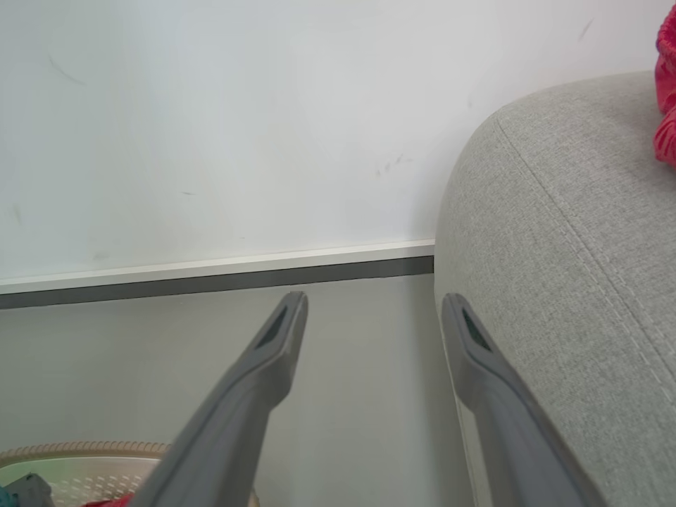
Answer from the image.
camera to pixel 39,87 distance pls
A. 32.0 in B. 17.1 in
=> B
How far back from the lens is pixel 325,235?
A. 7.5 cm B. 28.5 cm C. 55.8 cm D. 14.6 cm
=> C
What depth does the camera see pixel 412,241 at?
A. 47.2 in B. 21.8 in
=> B
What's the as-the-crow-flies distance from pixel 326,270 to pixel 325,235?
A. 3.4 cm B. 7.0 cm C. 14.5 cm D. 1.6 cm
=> B
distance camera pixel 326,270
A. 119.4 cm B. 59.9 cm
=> B
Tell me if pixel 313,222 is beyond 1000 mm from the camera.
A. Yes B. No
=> B
